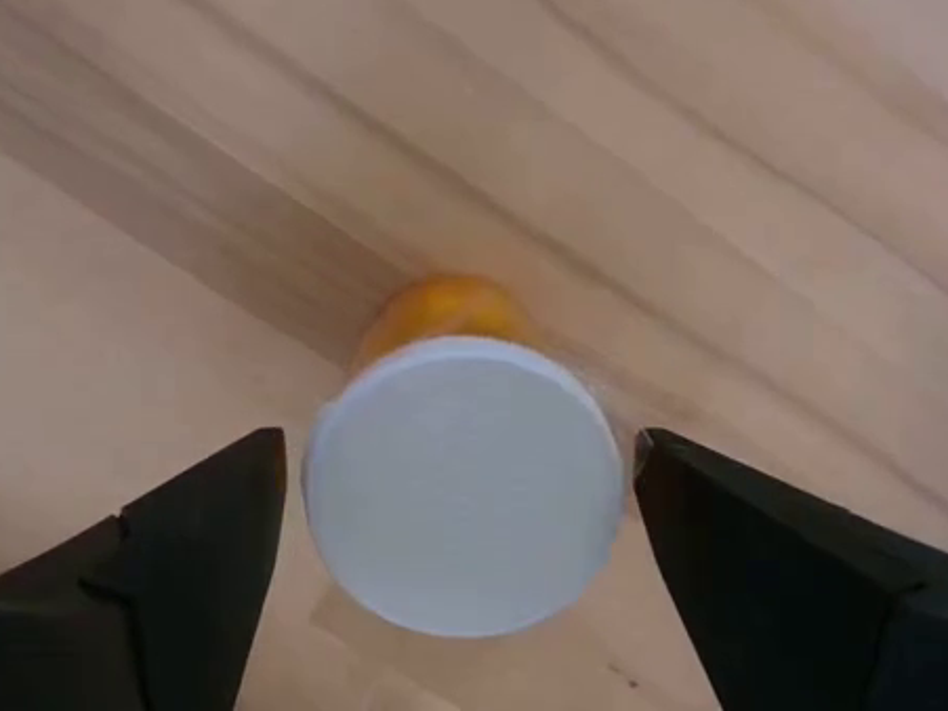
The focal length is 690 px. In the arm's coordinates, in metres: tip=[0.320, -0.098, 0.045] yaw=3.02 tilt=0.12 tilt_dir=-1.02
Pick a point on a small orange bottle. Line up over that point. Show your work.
Small orange bottle: pixel (457, 465)
Going straight down, the gripper lands at: (472, 452)
Error right in the picture ~ -0.002 m
Error up in the picture ~ 0.004 m
Picture right, in the arm's axes = (cos(yaw), sin(yaw)) = (cos(3.02), sin(3.02)) = (-0.993, 0.121)
Picture up, in the arm's axes = (-sin(yaw), cos(yaw)) = (-0.121, -0.993)
Move = error right * picture right + error up * picture up = -0.002 * (-0.993, 0.121) + 0.004 * (-0.121, -0.993) = (0.002, -0.004) m
Target = tip + move = (0.320, -0.098) + (0.002, -0.004) = (0.322, -0.102) m
Distance to move = sqrt(0.002**2 + (-0.004)**2) = 0.004 m
Lined up to begin with (within 0.02 m)? 0.004 < 0.02, so yes
